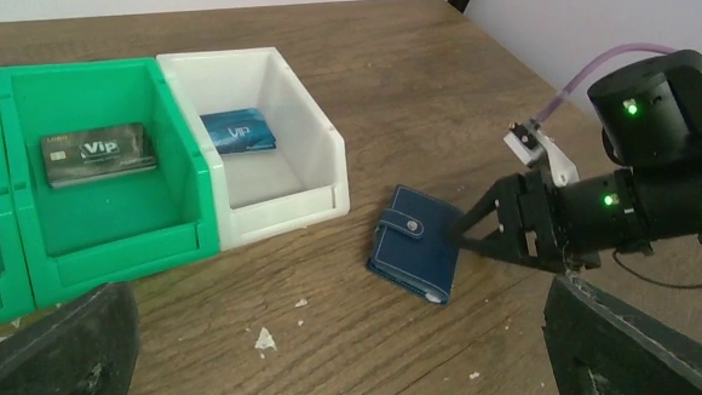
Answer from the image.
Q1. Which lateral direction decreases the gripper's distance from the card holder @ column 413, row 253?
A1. right

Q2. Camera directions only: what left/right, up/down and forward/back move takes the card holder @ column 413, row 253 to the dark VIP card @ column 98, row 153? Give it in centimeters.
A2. 27.6 cm left; 9.0 cm up; 0.9 cm back

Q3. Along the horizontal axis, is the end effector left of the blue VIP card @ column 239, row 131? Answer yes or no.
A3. no

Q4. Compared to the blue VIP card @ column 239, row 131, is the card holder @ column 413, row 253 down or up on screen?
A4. down

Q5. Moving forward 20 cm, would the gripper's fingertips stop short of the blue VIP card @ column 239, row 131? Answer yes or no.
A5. yes

